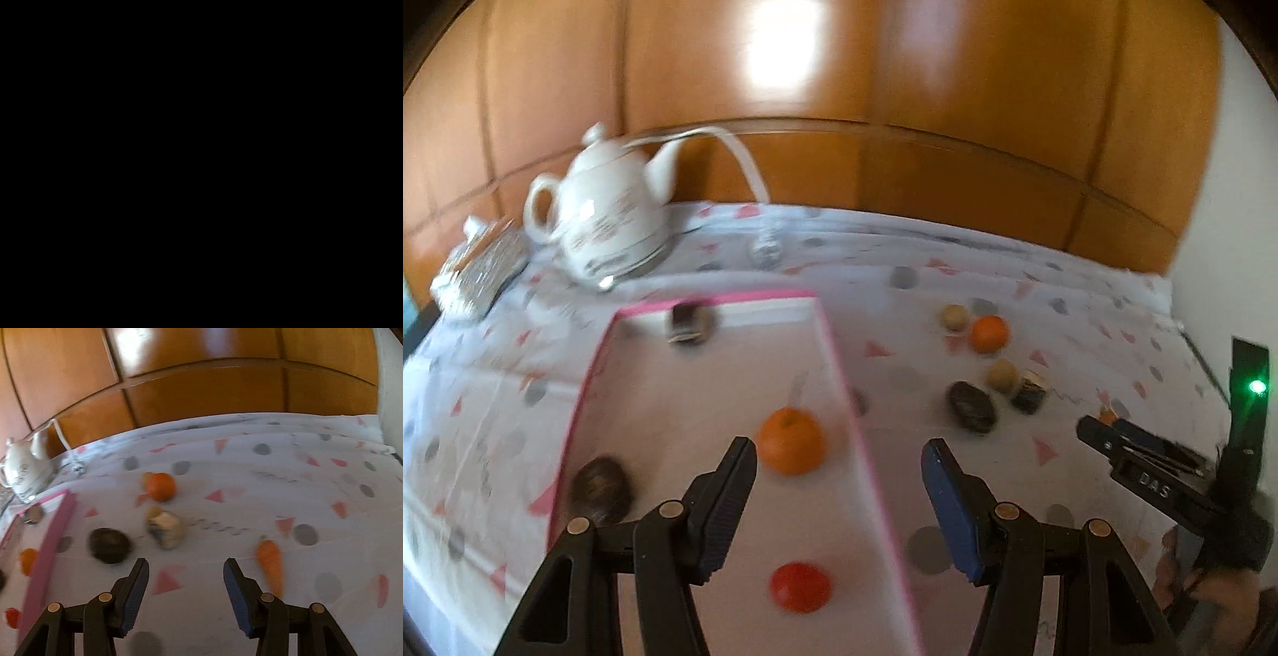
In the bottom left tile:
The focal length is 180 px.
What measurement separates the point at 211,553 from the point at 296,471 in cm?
18.2

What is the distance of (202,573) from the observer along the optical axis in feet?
0.50

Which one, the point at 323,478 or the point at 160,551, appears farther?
the point at 323,478

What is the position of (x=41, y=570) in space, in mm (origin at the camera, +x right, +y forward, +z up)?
(-192, 139, -89)

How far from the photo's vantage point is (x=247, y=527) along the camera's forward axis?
0.19 meters

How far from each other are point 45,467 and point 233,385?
538mm

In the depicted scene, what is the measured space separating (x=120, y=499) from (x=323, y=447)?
368 mm

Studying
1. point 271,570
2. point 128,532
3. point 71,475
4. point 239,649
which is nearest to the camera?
point 239,649

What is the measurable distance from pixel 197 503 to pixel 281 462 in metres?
0.15

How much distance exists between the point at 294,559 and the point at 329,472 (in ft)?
0.59

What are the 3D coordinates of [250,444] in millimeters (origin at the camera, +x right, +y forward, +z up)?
(83, 297, 81)

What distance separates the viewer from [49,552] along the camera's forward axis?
0.17m

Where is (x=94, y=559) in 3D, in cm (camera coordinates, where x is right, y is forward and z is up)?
(-12.4, 17.3, -7.5)

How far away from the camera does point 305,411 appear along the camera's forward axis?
0.40 metres

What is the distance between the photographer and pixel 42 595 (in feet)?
0.41

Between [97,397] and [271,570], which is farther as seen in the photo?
[97,397]

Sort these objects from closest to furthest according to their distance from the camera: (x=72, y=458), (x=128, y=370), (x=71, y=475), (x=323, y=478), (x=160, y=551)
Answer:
(x=160, y=551)
(x=323, y=478)
(x=128, y=370)
(x=71, y=475)
(x=72, y=458)

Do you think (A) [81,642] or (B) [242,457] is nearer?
(A) [81,642]

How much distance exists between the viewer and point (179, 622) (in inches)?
4.62

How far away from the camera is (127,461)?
1.025ft

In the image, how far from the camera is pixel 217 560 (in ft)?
0.53

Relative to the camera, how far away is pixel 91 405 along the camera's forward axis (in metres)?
0.38

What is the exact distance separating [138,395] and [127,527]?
34.3 cm
